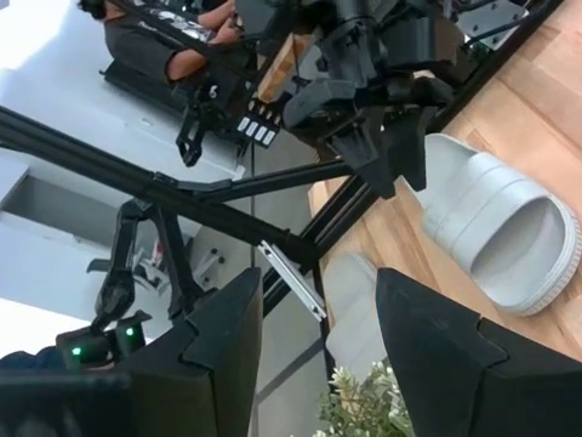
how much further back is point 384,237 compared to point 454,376 0.470 m
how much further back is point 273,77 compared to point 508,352 1.439 m
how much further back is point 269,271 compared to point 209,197 0.198 m
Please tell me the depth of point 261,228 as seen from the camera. 0.627 m
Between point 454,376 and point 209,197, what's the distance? 0.529 m
